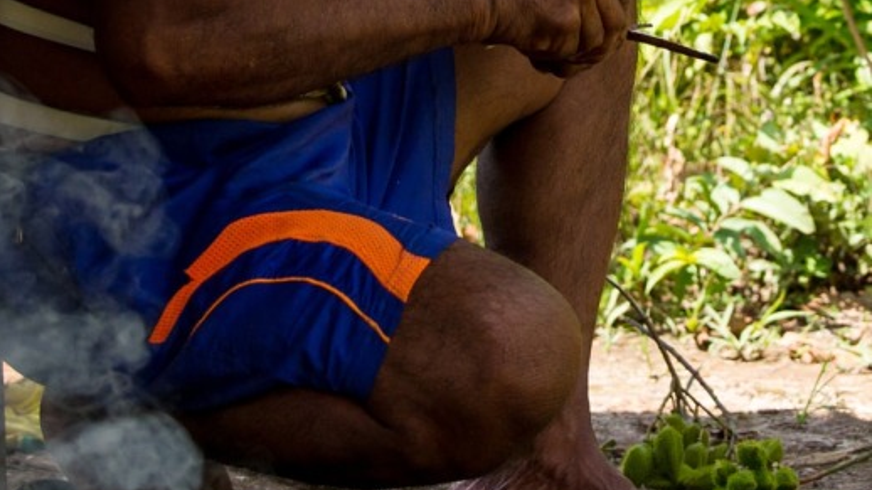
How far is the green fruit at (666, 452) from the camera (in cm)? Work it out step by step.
Edge pixels: (667, 423), (669, 488)
Real size ≈ 11.1 cm
Size in the image = √((669 − 667)² + (488 − 423)²) = 65 px
Focal length ≈ 1680 px
Distance = focal length × real size / size in the image = 1680 × 11.1 / 65 = 286.9 cm
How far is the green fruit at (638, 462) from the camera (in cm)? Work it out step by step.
Edge pixels: (641, 441), (641, 488)
Real size ≈ 8.0 cm
Size in the image = 488 − 441 = 47 px
Distance = focal length × real size / size in the image = 1680 × 8.0 / 47 = 286.0 cm
